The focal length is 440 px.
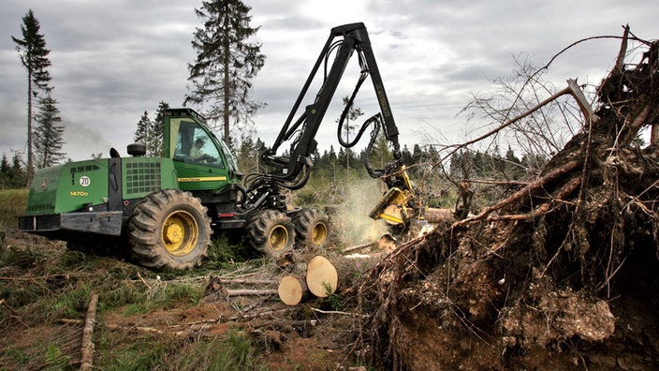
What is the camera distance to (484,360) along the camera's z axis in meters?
3.17

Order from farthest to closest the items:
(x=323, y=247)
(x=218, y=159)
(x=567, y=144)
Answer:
(x=323, y=247), (x=218, y=159), (x=567, y=144)

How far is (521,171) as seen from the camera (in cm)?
407

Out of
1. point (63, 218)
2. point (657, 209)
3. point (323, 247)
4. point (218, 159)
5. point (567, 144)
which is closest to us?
point (657, 209)

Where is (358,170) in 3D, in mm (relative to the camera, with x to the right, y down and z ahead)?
(2007, -1086, 30875)

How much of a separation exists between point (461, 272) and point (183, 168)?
21.6 ft

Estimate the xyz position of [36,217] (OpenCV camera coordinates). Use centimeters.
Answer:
(-431, 48, 646)

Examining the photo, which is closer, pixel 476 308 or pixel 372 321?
pixel 476 308

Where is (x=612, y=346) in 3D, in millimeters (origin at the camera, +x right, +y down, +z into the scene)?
(1842, 1044, 2857)

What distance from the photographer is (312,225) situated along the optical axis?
1038 cm

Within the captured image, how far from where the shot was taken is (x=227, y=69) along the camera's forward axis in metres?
19.7

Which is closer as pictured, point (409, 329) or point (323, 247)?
point (409, 329)

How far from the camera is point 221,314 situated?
5.16 meters

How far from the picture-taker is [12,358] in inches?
158

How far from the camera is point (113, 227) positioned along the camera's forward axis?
6.62 meters

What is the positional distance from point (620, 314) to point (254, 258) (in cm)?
707

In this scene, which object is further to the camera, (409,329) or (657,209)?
(409,329)

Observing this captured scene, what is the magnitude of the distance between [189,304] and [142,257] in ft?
4.71

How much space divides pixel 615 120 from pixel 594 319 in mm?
1508

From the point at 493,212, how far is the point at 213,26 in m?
18.7

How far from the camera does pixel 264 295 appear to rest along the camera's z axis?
18.9 ft

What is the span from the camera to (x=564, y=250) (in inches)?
115

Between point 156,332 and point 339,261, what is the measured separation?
2484 mm
